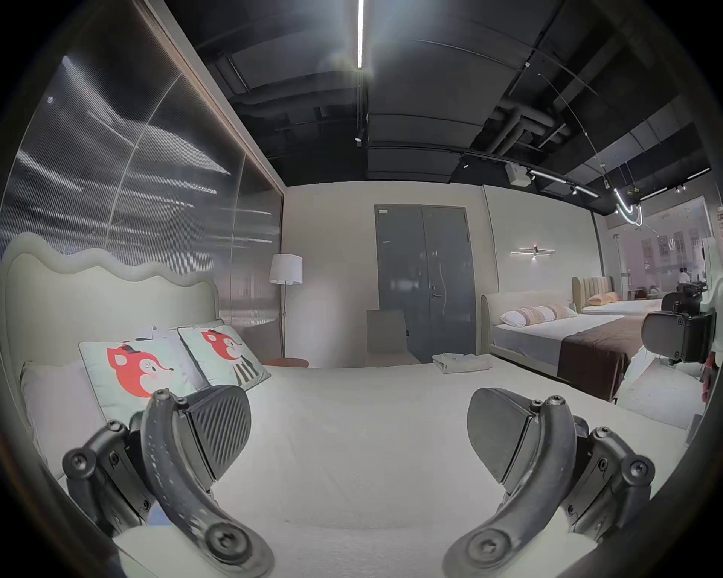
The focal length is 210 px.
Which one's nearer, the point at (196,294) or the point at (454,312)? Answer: point at (196,294)
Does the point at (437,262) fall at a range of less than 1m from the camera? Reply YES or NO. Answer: NO
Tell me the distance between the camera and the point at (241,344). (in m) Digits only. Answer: 1.04
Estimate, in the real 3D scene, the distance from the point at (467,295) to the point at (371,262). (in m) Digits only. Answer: 1.51
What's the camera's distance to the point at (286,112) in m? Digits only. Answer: 2.33
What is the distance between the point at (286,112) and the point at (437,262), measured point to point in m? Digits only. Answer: 3.20
